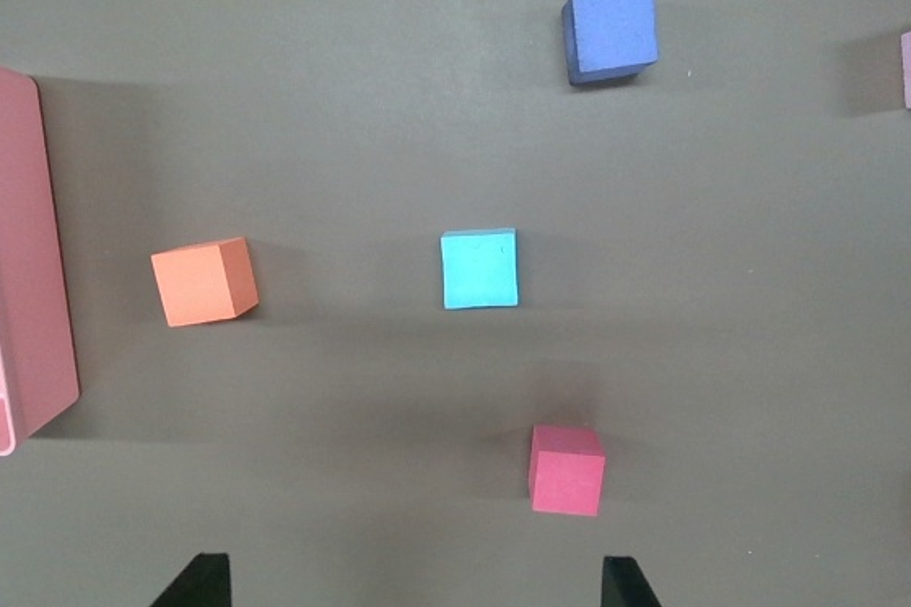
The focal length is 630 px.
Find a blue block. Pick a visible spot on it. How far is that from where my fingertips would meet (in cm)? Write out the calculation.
Where the fingertips would meet: at (419, 570), depth ≈ 16.4 cm
Blue block: at (607, 17), depth ≈ 46.1 cm
Ahead = object depth - fingertip depth = 46.1 - 16.4 = 29.7 cm
Right of the fingertips ≈ 12.0 cm
Down from the fingertips ≈ -29.4 cm
Straight-line distance = √(ahead² + right² + down²) = √(29.7² + 12.0² + (-29.4)²) = 43.5 cm
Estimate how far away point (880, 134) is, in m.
0.525
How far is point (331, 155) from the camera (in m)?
0.551
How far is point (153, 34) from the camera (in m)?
0.531
